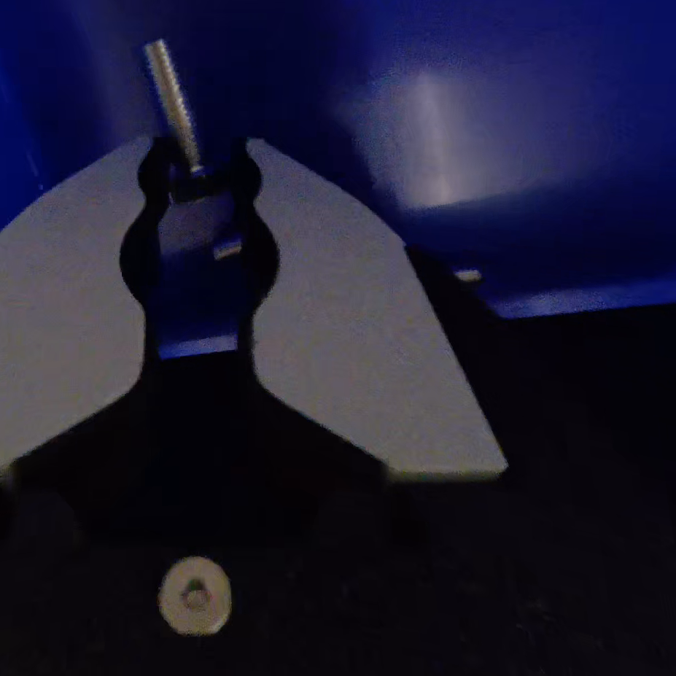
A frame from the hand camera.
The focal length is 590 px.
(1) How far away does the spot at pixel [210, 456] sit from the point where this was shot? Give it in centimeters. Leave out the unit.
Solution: 15.5
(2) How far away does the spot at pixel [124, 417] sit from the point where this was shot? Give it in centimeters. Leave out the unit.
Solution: 7.0
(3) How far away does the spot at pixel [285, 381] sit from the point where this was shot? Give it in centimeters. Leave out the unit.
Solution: 7.7
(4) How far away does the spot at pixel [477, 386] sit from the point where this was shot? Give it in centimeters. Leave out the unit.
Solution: 8.3
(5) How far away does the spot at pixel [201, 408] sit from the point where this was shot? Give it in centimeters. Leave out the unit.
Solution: 17.2
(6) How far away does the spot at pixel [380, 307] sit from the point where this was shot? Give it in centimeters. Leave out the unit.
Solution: 9.0
